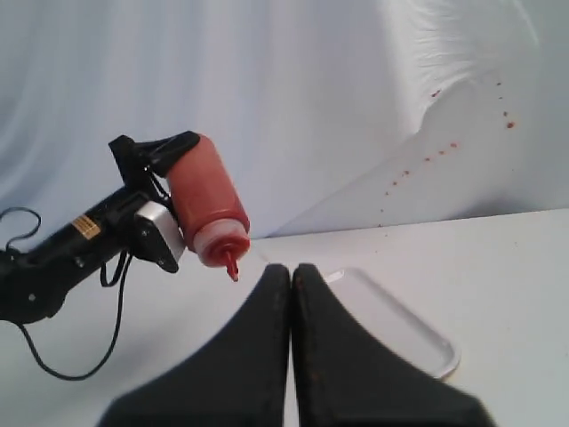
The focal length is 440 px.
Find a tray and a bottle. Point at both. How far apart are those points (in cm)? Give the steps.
Tray: at (399, 325), depth ≈ 52.4 cm
Bottle: at (204, 201), depth ≈ 42.3 cm
Gap in the image plane ≈ 26.0 cm
Depth gap = 52.4 - 42.3 = 10.1 cm
Distance = sqrt(gap in the image plane^2 + depth gap^2) = sqrt(26.0^2 + 10.1^2) = 27.9 cm
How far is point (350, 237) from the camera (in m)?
0.783
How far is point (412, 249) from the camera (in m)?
0.681
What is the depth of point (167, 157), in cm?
45.7
